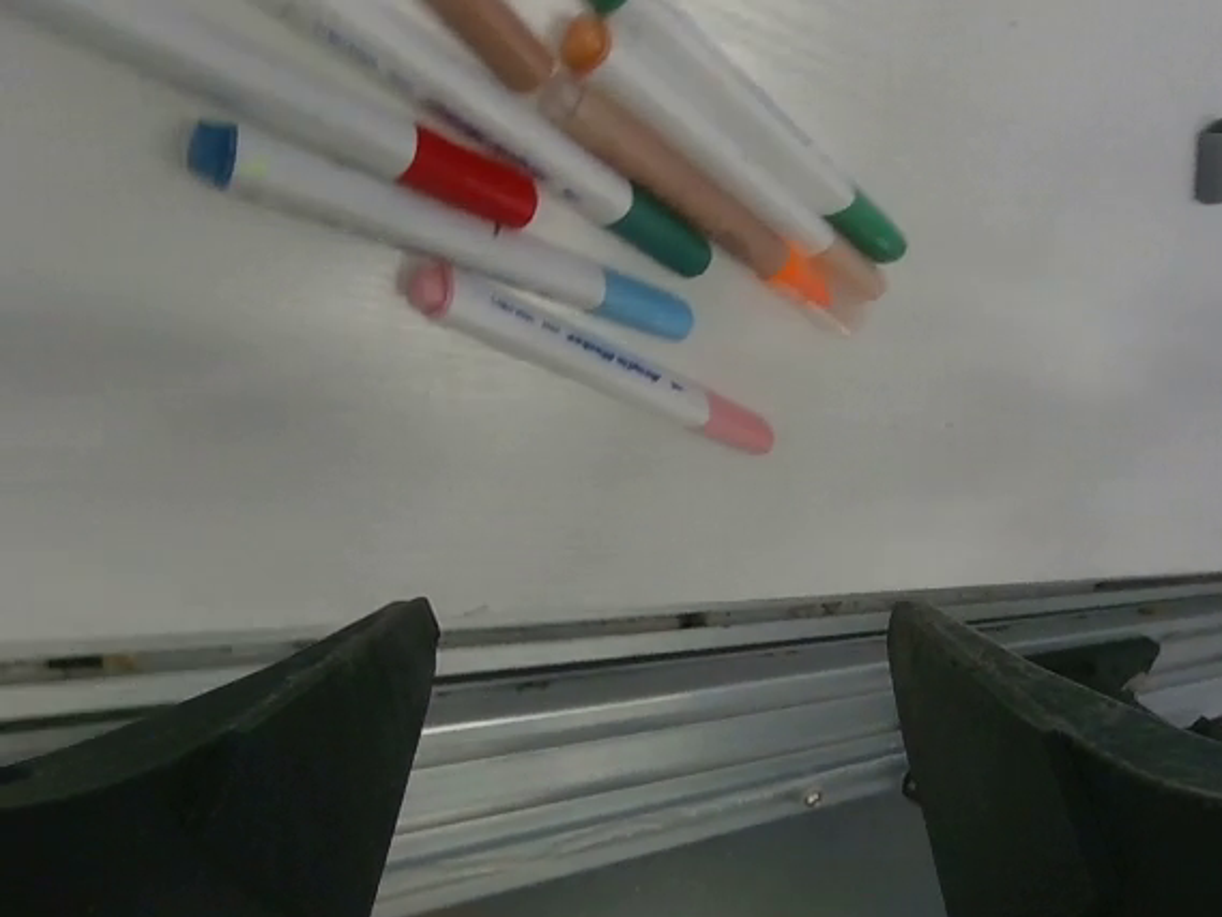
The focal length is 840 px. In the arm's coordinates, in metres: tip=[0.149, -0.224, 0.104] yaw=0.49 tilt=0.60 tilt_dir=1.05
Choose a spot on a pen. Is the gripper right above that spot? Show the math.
Pen: pixel (237, 159)
Where the gripper would land: (477, 407)
Gap right in the picture ≈ -0.042 m
Gap up in the picture ≈ 0.066 m
Picture right, in the arm's axes = (cos(yaw), sin(yaw)) = (cos(0.49), sin(0.49)) = (0.882, 0.471)
Picture up, in the arm's axes = (-sin(yaw), cos(yaw)) = (-0.471, 0.882)
Move = gap right * picture right + gap up * picture up = -0.042 * (0.882, 0.471) + 0.066 * (-0.471, 0.882) = (-0.068, 0.038) m
New position = tip + move = (0.149, -0.224) + (-0.068, 0.038) = (0.081, -0.186) m
Distance to move = sqrt((-0.068)^2 + 0.038^2) = 0.078 m
Lined up (within 0.02 m)? 0.078 >= 0.02, so no
